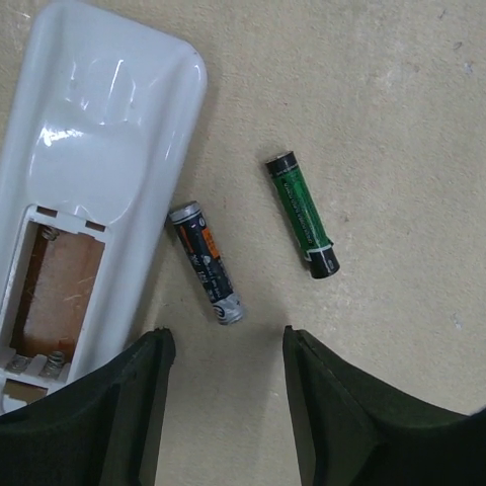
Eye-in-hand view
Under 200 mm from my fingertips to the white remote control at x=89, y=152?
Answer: Yep
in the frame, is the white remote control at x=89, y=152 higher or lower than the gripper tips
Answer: Higher
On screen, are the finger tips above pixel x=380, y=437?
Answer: Yep
